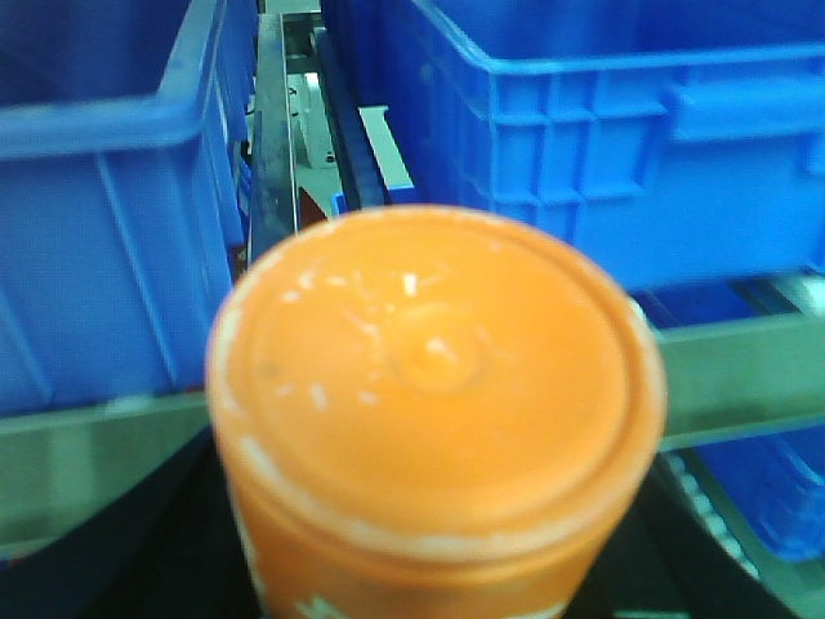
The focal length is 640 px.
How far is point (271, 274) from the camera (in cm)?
8.9
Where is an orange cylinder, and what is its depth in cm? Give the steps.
Pixel: (432, 374)
Edges: (210, 412), (665, 412)
Apparent size = 665 − 210 = 455 px
True size ≈ 5.4 cm
Distance from the camera = focal length × true size ÷ apparent size = 640 × 5.4 ÷ 455 = 7.6 cm
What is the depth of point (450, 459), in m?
0.071
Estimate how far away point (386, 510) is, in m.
0.068
